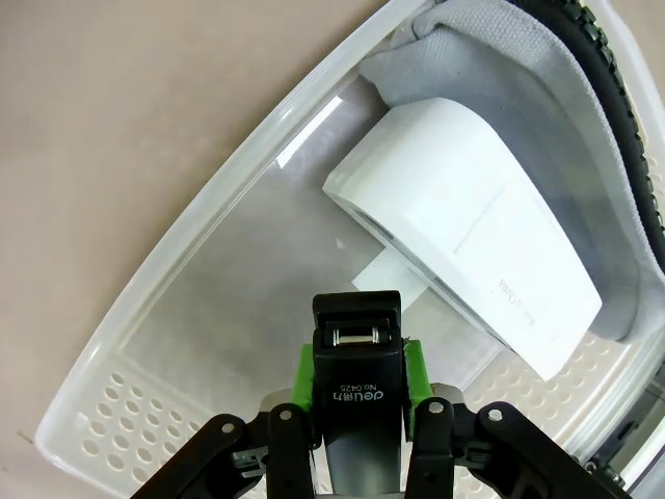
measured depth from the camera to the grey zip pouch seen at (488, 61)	102mm.
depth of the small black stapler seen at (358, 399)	113mm.
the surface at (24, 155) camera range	132mm.
